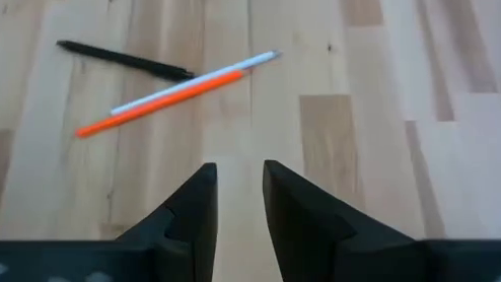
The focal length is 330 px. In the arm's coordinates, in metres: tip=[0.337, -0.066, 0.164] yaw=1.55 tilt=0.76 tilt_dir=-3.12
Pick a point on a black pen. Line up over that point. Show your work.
Black pen: at (171, 73)
Where the gripper would land: (230, 226)
Offset right in the picture ≈ -0.052 m
Offset up in the picture ≈ 0.138 m
Picture right, in the arm's axes = (cos(yaw), sin(yaw)) = (cos(1.55), sin(1.55)) = (0.021, 1.000)
Picture up, in the arm's axes = (-sin(yaw), cos(yaw)) = (-1.000, 0.021)
Move = offset right × picture right + offset up × picture up = -0.052 × (0.021, 1.000) + 0.138 × (-1.000, 0.021) = (-0.139, -0.049) m
New position = tip + move = (0.337, -0.066) + (-0.139, -0.049) = (0.198, -0.115) m
Distance to move = √((-0.139)² + (-0.049)²) = 0.147 m
Already lined up (within 0.02 m)? 0.147 ≥ 0.02, so no
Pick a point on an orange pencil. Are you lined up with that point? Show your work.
Orange pencil: at (230, 76)
Where the gripper would land: (230, 226)
Offset right in the picture ≈ 0.004 m
Offset up in the picture ≈ 0.134 m
Picture right, in the arm's axes = (cos(yaw), sin(yaw)) = (cos(1.55), sin(1.55)) = (0.021, 1.000)
Picture up, in the arm's axes = (-sin(yaw), cos(yaw)) = (-1.000, 0.021)
Move = offset right × picture right + offset up × picture up = 0.004 × (0.021, 1.000) + 0.134 × (-1.000, 0.021) = (-0.134, 0.007) m
New position = tip + move = (0.337, -0.066) + (-0.134, 0.007) = (0.203, -0.059) m
Distance to move = √((-0.134)² + 0.007²) = 0.134 m
Lined up (within 0.02 m)? 0.134 ≥ 0.02, so no
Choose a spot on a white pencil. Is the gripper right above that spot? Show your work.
White pencil: at (267, 56)
Where the gripper would land: (230, 226)
Offset right in the picture ≈ 0.039 m
Offset up in the picture ≈ 0.154 m
Picture right, in the arm's axes = (cos(yaw), sin(yaw)) = (cos(1.55), sin(1.55)) = (0.021, 1.000)
Picture up, in the arm's axes = (-sin(yaw), cos(yaw)) = (-1.000, 0.021)
Move = offset right × picture right + offset up × picture up = 0.039 × (0.021, 1.000) + 0.154 × (-1.000, 0.021) = (-0.153, 0.042) m
New position = tip + move = (0.337, -0.066) + (-0.153, 0.042) = (0.184, -0.024) m
Distance to move = √((-0.153)² + 0.042²) = 0.159 m
Lined up (within 0.02 m)? 0.159 ≥ 0.02, so no
